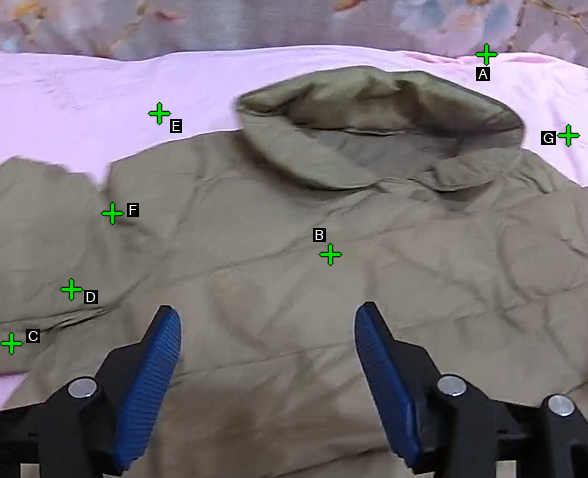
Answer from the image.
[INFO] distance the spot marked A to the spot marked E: 20.2 inches
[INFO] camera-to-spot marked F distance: 10.7 inches
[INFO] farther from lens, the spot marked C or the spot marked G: the spot marked G
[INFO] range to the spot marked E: 15.6 inches
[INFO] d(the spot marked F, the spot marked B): 6.4 inches
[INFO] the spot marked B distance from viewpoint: 10.3 inches
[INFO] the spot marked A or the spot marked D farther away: the spot marked A
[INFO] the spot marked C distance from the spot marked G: 25.1 inches
